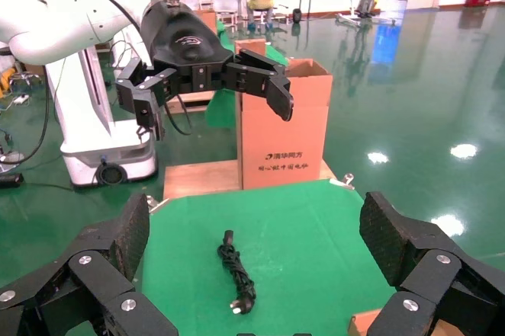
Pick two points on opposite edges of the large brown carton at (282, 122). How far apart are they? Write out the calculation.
True span ~ 39.7 cm
Endpoints: (238, 124), (326, 122)
Span in the image = sqrt((326 - 238)**2 + (124 - 122)**2) = 88 px
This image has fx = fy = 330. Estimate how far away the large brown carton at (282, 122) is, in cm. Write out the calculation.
Distance = focal length * true span / span in the image = 330 * 39.7 / 88 = 148.9 cm
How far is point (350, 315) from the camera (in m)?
0.63
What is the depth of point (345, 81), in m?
3.29
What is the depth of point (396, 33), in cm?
474.3
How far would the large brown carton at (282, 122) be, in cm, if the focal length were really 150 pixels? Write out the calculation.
Distance = focal length * true span / span in the image = 150 * 39.7 / 88 = 67.7 cm
